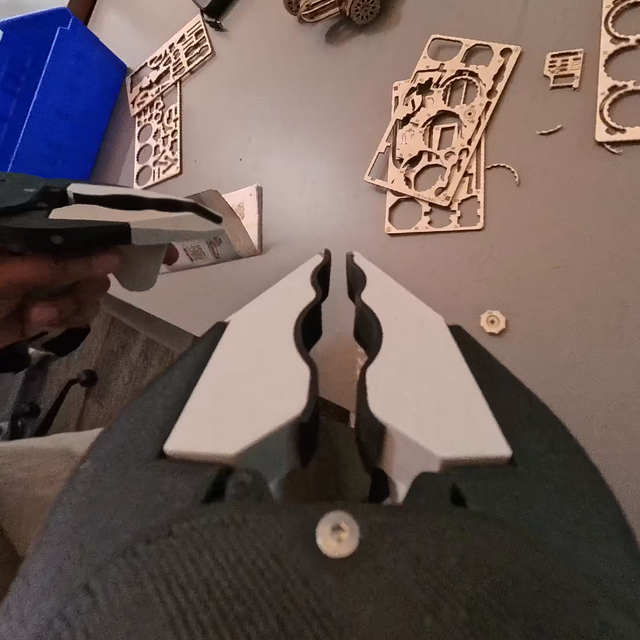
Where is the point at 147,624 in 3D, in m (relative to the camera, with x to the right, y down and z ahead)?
(-0.020, 0.035, 0.047)

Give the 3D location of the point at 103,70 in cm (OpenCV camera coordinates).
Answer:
(-33.9, -39.7, 54.9)

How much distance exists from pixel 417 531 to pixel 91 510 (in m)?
0.05

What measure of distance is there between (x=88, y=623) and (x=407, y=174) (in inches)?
14.24

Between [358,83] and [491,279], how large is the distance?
26.7cm

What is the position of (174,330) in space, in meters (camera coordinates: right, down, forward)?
(-0.490, 0.023, 1.262)

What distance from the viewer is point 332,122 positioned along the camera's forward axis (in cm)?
39.0

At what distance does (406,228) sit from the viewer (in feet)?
1.11

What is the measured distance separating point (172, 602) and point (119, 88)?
0.75 meters

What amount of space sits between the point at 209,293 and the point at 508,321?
331mm

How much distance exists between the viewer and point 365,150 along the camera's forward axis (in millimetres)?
368

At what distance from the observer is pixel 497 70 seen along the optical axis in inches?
12.06

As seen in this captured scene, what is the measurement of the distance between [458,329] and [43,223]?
22.6 centimetres

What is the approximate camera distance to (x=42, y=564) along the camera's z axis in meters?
0.06

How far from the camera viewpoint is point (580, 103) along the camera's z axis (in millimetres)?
278

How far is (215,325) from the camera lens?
0.10 m

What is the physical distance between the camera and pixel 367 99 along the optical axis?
14.66 inches

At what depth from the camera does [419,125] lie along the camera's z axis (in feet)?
1.09
